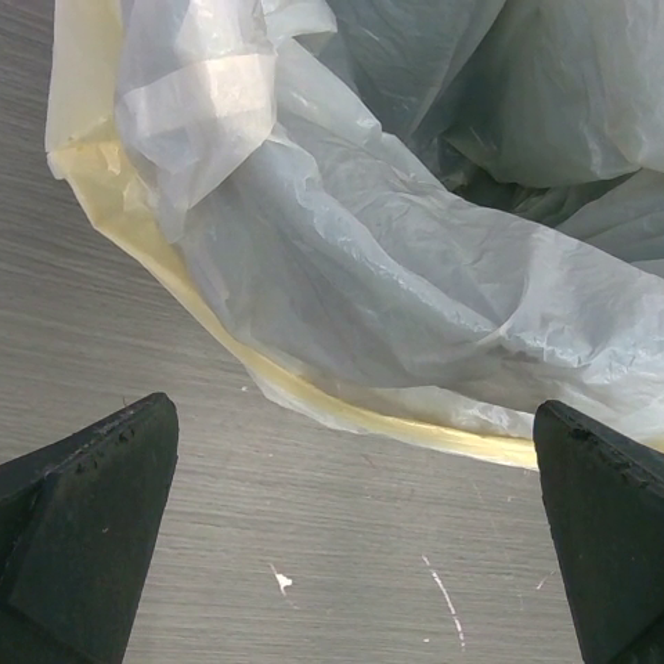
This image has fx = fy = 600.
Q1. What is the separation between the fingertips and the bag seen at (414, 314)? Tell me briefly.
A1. About 3.7 centimetres straight-line.

